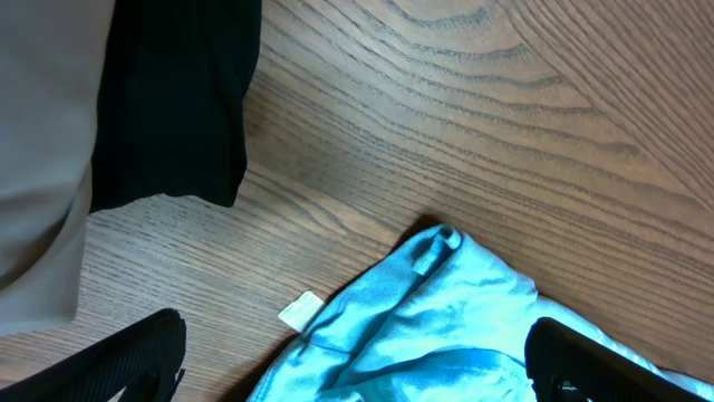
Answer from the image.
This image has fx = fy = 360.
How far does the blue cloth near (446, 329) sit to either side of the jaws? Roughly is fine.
Right: 5 centimeters
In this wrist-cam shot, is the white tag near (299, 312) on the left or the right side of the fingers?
Left
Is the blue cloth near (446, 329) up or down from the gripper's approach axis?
Down
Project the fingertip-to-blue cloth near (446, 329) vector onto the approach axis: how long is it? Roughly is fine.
9 centimeters
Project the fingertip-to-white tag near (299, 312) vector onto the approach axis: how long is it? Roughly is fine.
10 centimeters
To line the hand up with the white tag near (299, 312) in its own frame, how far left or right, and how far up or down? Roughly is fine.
Left: 4 centimeters / down: 9 centimeters
